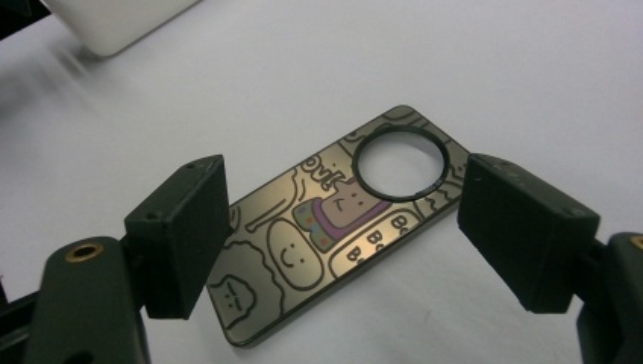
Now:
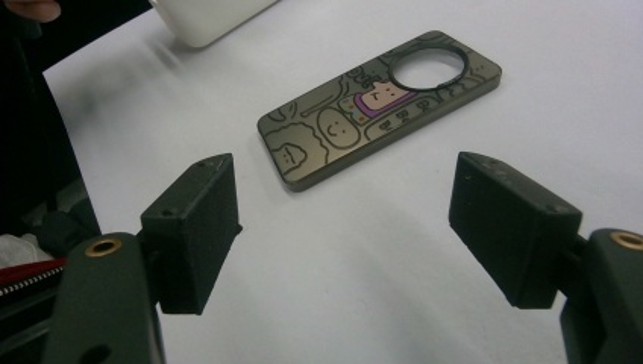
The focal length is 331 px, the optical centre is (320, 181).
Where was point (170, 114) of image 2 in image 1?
[74, 129]
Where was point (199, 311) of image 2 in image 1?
on the gripper
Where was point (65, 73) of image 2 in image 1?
out of view
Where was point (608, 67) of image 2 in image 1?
[469, 77]
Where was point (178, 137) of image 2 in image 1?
[81, 153]
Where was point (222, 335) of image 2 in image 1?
hidden
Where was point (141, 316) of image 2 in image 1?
on the gripper
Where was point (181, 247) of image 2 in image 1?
on the gripper
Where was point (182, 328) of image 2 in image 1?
hidden
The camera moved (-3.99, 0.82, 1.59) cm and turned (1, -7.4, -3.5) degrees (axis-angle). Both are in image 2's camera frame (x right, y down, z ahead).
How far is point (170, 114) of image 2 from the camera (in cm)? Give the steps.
Same point in image 1: (74, 129)
Lens distortion: small
With the camera's turn undone = (74, 129) rotated by (-1, 7.4, 3.5) degrees = (138, 126)
Shift in x = 138 - 170 = -32 px
Pixels from centre = 138 - 320 = -182 px
Depth = (focal length * move right - pixels from centre * move ahead) / shift = (331 * (-3.99) - (-182) * 1.59) / (-32) = (-1320.69 - (-289.38)) / (-32) = -1031.31 / (-32) = 32.2 cm
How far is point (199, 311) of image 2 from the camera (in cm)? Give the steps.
Same point in image 1: it moves with the camera, so can't triangulate
Depth by eye ~ 7.7 cm
